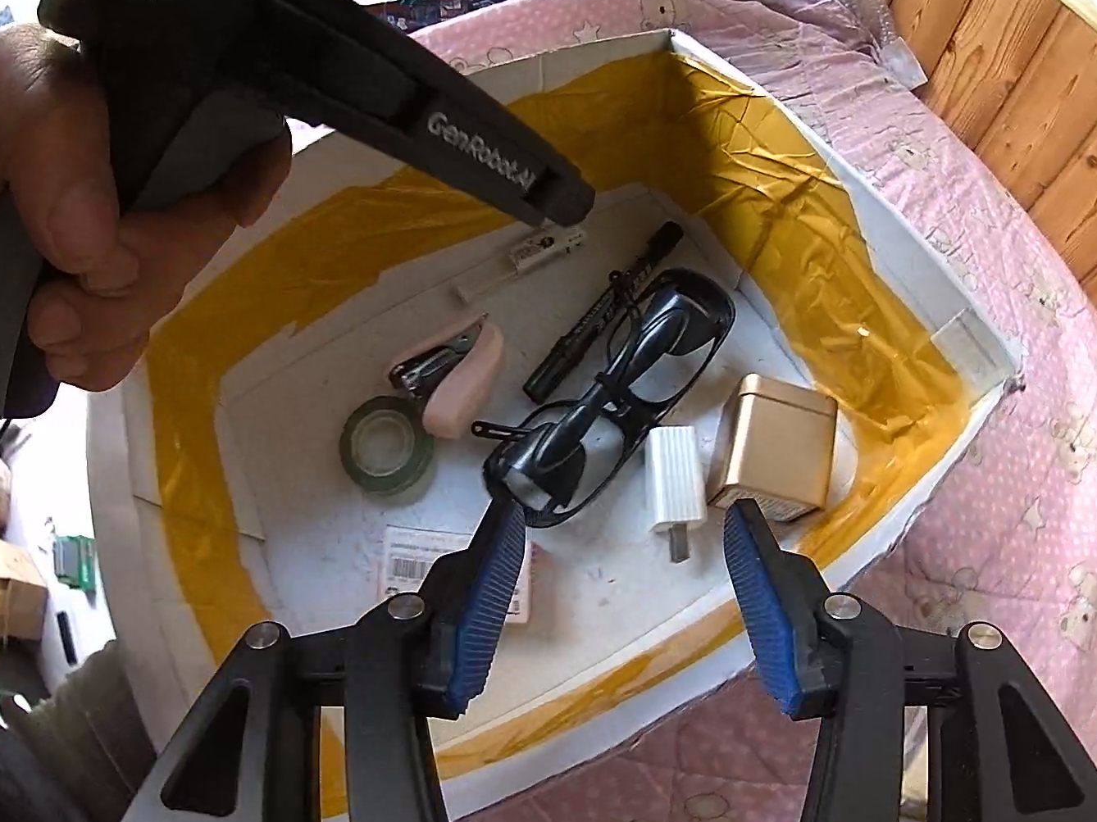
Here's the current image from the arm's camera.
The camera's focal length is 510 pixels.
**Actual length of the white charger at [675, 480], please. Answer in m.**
0.060 meters

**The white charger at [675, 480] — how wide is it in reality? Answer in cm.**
2.4 centimeters

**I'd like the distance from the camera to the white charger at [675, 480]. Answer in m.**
0.207 meters

